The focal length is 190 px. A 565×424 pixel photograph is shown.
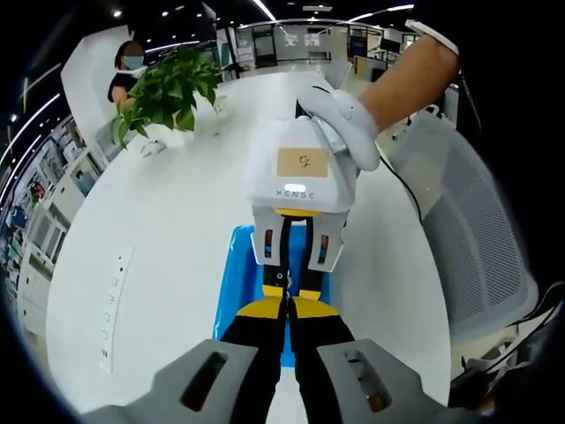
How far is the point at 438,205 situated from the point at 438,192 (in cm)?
2.8

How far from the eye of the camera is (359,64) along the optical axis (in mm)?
3646

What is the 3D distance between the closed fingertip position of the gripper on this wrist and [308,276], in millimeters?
56

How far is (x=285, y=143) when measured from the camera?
0.093 meters

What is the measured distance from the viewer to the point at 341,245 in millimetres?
163

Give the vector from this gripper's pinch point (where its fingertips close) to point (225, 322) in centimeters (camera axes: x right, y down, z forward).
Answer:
(-7.4, 6.7, 6.4)

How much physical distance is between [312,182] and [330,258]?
0.322 feet

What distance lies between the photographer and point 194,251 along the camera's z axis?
0.286m

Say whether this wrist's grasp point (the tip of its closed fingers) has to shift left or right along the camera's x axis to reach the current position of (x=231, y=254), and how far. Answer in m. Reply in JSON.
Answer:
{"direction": "left", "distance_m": 0.071}

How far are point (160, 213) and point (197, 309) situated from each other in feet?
0.800

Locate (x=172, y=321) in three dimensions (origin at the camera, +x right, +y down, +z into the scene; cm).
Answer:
(-17.2, 16.4, 20.8)

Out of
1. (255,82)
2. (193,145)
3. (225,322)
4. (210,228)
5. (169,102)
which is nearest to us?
(225,322)

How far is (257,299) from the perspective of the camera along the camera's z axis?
8.98 inches

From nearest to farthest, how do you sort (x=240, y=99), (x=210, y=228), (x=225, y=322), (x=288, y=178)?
(x=288, y=178)
(x=225, y=322)
(x=210, y=228)
(x=240, y=99)

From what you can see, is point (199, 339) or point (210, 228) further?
point (210, 228)

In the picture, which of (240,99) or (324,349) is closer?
(324,349)

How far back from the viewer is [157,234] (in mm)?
313

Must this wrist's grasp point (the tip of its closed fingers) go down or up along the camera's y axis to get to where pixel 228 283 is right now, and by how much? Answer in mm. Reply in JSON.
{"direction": "down", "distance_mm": 24}

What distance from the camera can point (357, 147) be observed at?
0.086 metres

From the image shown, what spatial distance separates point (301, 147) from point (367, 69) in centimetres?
554.5

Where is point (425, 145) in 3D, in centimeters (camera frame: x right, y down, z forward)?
(30.4, -15.0, 30.7)

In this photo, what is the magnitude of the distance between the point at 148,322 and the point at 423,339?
1.365 feet

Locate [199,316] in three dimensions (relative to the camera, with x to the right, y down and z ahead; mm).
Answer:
(-125, 147, 216)

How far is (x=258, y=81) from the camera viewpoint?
42.59 inches

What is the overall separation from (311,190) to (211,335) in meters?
0.237

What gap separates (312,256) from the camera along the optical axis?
16.7 centimetres

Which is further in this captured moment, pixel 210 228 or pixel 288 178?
pixel 210 228
